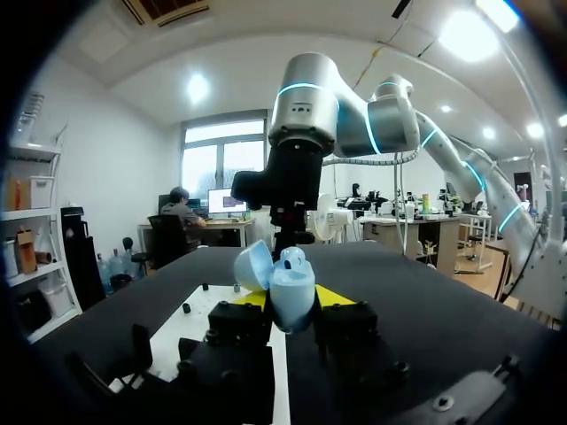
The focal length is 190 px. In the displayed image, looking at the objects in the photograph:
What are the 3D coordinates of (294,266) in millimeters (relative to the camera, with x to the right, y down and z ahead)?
(1, 27, 99)

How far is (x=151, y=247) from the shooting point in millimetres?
2006

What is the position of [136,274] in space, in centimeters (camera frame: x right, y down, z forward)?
(-191.7, 72.5, 162.5)

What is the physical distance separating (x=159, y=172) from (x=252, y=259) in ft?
10.57

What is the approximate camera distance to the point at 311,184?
20.3 centimetres

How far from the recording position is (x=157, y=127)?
86.35 inches

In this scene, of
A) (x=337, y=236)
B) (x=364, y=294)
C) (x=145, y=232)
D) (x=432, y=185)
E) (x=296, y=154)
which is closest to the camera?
(x=296, y=154)

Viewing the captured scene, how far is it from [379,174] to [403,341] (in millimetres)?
2972

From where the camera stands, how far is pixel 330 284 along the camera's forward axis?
32.7 centimetres

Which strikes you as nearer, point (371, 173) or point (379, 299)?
point (379, 299)

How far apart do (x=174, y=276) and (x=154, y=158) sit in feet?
9.45

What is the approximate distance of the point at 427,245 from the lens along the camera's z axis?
1.38m

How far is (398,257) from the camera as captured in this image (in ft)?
1.47

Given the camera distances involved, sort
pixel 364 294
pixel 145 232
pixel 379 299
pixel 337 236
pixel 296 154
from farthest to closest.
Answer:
pixel 145 232, pixel 337 236, pixel 364 294, pixel 379 299, pixel 296 154

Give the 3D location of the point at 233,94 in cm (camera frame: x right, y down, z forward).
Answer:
(-80.2, -167.9, 207.1)

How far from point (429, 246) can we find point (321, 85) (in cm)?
175.4

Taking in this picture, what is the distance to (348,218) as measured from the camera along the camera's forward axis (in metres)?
1.11

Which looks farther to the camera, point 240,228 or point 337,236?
point 240,228

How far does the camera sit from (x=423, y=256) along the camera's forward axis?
1.35 meters

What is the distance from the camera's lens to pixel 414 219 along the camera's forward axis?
1350 millimetres

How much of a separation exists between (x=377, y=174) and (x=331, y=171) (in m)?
0.77

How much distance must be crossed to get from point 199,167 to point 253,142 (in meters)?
1.04

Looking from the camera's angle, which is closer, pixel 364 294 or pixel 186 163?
pixel 364 294
